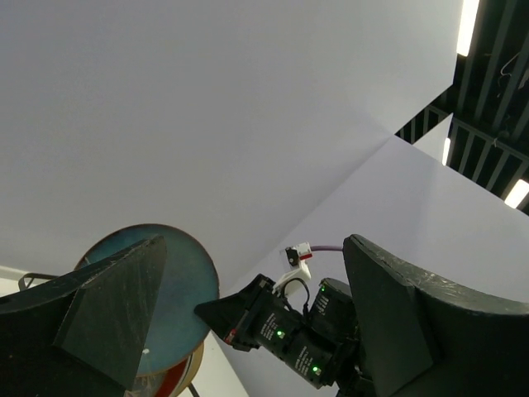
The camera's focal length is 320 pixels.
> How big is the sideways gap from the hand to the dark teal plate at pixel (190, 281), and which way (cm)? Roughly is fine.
left 11 centimeters
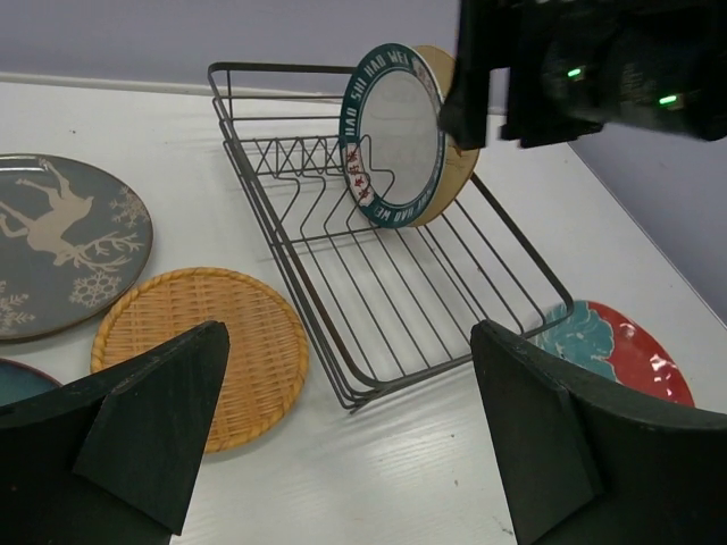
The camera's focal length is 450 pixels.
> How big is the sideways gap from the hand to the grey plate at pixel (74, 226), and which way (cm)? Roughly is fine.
left 28 centimeters
